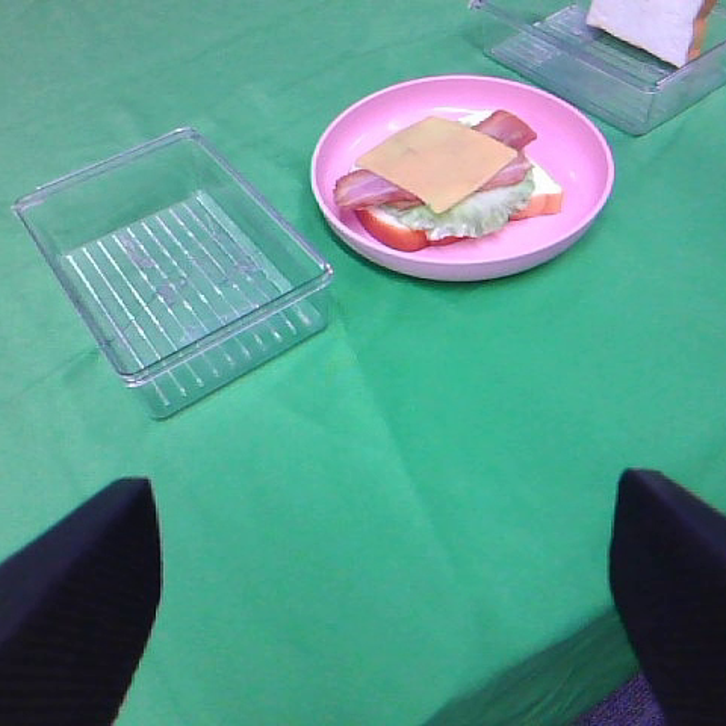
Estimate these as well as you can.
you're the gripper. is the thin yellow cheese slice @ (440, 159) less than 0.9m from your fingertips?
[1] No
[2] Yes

[2]

